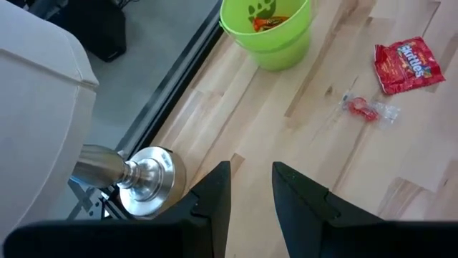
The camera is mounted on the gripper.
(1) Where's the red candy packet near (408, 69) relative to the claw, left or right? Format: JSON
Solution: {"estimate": "right"}
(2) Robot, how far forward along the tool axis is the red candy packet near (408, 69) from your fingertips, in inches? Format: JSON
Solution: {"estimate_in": 9.8}
